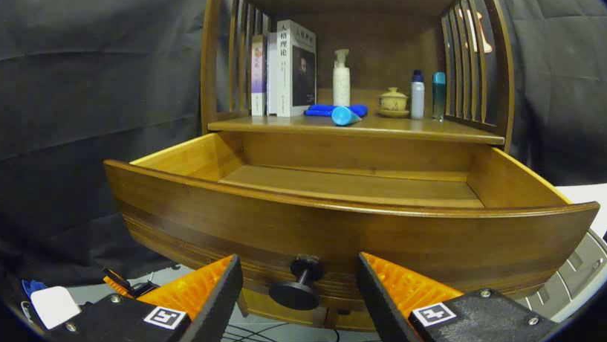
Can you see whether the point at <354, 7> or the point at <357, 183> is farther from the camera?
Answer: point at <354, 7>
Can you see whether the point at <271, 120> or the point at <111, 227> is farther from the camera?
Answer: point at <111, 227>
Can you see whether the point at <495, 137> or the point at <231, 152> is farther from the camera?
Answer: point at <231, 152>
How far back from the lens is the point at <431, 27>, in mm?
Answer: 532
Roughly how far is the point at <271, 120> from the point at <357, 183> in the actual scene, in mm?
Answer: 210
